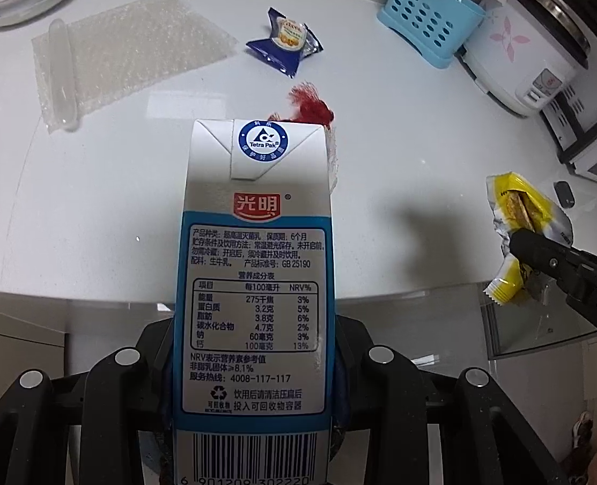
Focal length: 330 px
**Would the blue-and-white milk carton at (255, 294) be more than 10 cm from the camera in this shot?
A. Yes B. No**
B

**Tell me how far it is between pixel (8, 345) and the blue-and-white milk carton at (255, 294).
A. 70.9 cm B. 40.5 cm**
A

**Tell me the distance from the viewpoint to pixel (32, 96).
A. 24.5 cm B. 4.2 cm C. 7.5 cm D. 13.6 cm**
A

**What's the range from the camera to pixel (339, 368)?
A. 8.1 cm B. 13.5 cm**
A

**Which is nearer in depth, pixel (481, 311) or pixel (223, 303)?
A. pixel (481, 311) B. pixel (223, 303)**
B

**Any idea how far pixel (32, 96) is from pixel (339, 368)?
A. 38.6 cm B. 61.4 cm C. 97.6 cm D. 24.3 cm**
A

